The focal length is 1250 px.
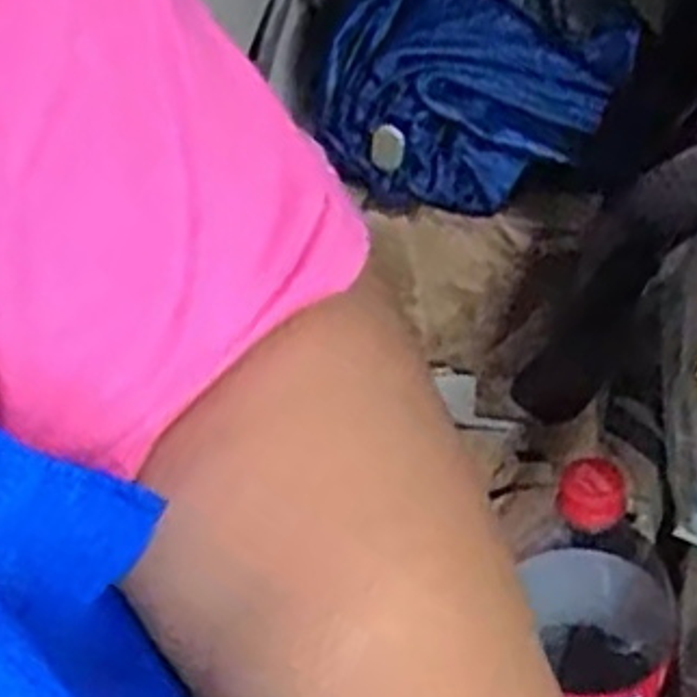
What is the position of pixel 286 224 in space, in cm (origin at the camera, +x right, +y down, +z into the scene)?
(-1.3, -2.6, 26.2)

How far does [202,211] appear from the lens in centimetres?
24.6

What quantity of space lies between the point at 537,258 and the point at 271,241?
0.331 metres

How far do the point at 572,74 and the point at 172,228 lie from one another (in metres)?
0.359

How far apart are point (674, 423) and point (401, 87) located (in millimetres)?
205

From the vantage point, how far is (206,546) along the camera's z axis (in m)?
0.244

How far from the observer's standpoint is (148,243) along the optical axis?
0.241 m

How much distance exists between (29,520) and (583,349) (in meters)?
0.445

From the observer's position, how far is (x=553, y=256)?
0.563 meters

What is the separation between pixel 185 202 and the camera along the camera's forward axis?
0.243m

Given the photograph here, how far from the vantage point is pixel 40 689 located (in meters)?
0.190

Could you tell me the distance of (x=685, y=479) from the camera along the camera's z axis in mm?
426

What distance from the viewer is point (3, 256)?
0.216 m

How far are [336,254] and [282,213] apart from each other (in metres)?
0.019

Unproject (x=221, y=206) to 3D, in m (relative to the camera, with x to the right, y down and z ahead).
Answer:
(-0.025, -0.028, 0.249)

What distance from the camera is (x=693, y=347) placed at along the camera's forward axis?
1.436 feet

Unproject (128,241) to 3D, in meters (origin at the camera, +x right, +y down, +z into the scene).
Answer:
(-0.041, -0.020, 0.238)

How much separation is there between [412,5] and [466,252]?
0.115 meters
